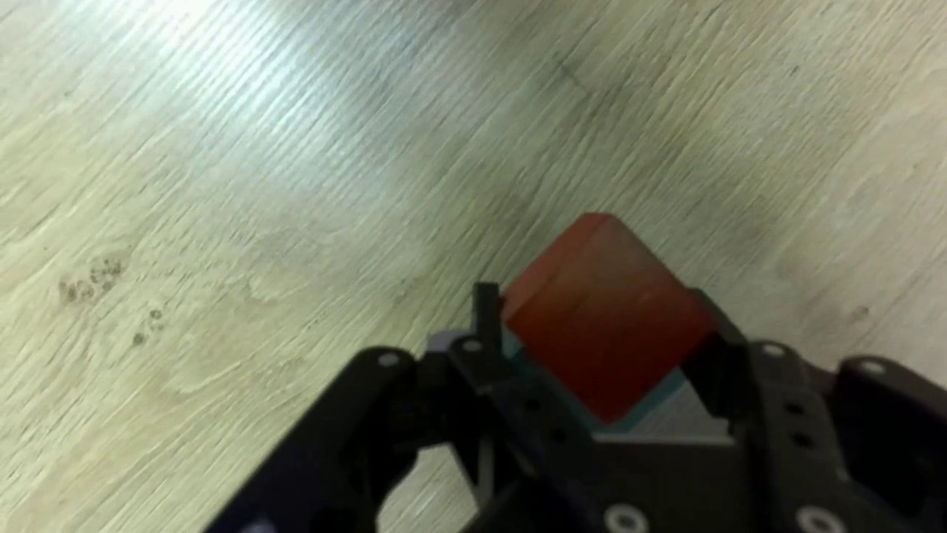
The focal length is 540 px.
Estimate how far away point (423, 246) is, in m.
0.224
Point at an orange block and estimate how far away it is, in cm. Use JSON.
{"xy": [610, 323], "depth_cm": 14.3}
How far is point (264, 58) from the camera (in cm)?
20.8
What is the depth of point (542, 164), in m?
0.225
